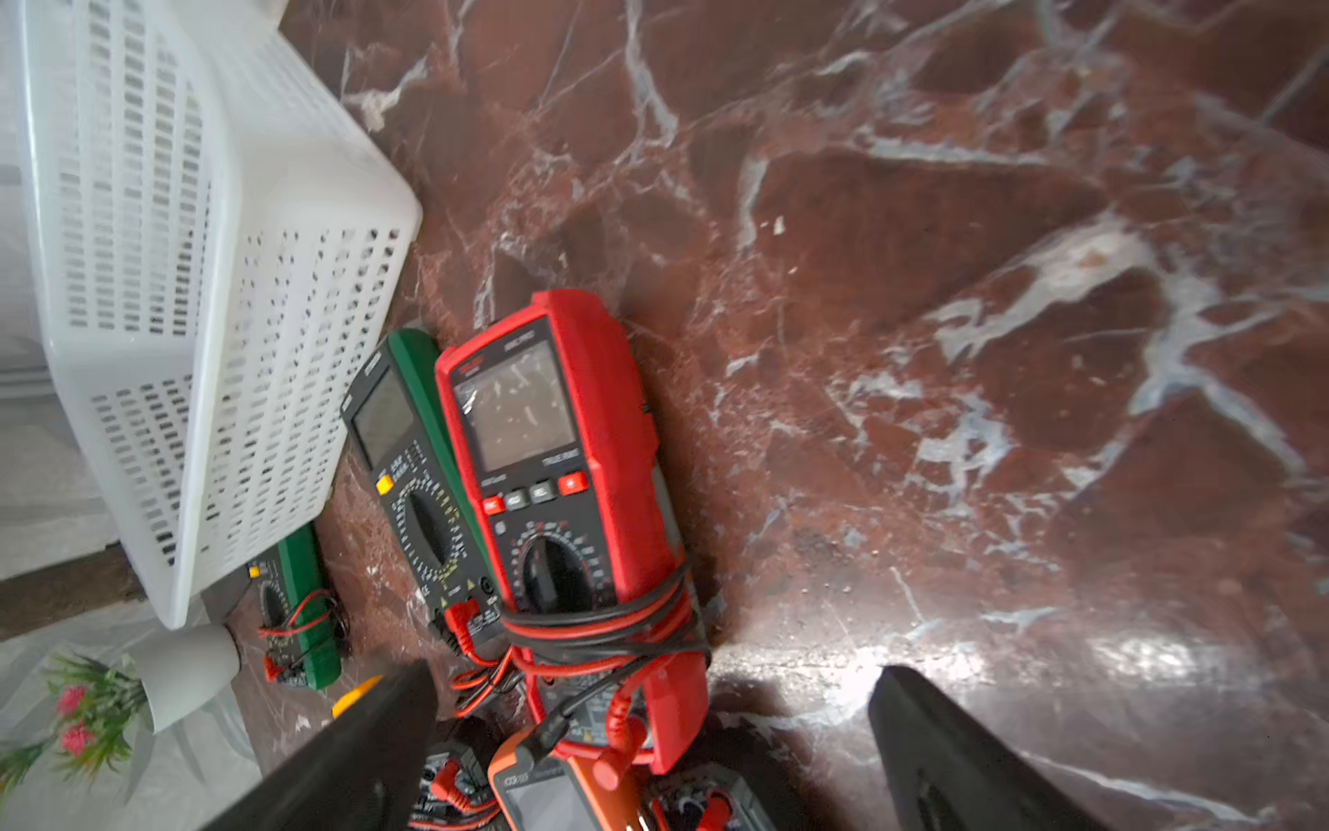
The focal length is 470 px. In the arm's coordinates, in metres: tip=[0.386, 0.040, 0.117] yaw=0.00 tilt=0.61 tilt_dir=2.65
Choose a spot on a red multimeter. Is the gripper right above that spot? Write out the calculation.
Red multimeter: pixel (551, 425)
Going straight down, the gripper lands at: (794, 509)
Gap right in the image ≈ -0.082 m
Gap up in the image ≈ 0.030 m
Image right, in the arm's axes = (cos(yaw), sin(yaw)) = (cos(0.00), sin(0.00)) = (1.000, 0.000)
Image up, in the arm's axes = (-sin(yaw), cos(yaw)) = (0.000, 1.000)
Move = gap right × image right + gap up × image up = -0.082 × (1.000, 0.000) + 0.030 × (0.000, 1.000) = (-0.082, 0.030) m
Target = tip + move = (0.386, 0.040) + (-0.082, 0.030) = (0.304, 0.070) m
Distance to move = √((-0.082)² + 0.030²) = 0.087 m
Lined up (within 0.02 m)? 0.087 ≥ 0.02, so no
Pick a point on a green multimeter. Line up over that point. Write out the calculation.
Green multimeter: pixel (390, 408)
Going straight down, the gripper lands at: (794, 509)
Gap right in the image ≈ -0.229 m
Gap up in the image ≈ 0.019 m
Image right, in the arm's axes = (cos(yaw), sin(yaw)) = (cos(0.00), sin(0.00)) = (1.000, 0.000)
Image up, in the arm's axes = (-sin(yaw), cos(yaw)) = (0.000, 1.000)
Move = gap right × image right + gap up × image up = -0.229 × (1.000, 0.000) + 0.019 × (0.000, 1.000) = (-0.229, 0.019) m
Target = tip + move = (0.386, 0.040) + (-0.229, 0.019) = (0.157, 0.059) m
Distance to move = √((-0.229)² + 0.019²) = 0.230 m
Lined up already (within 0.02 m)? 0.230 ≥ 0.02, so no
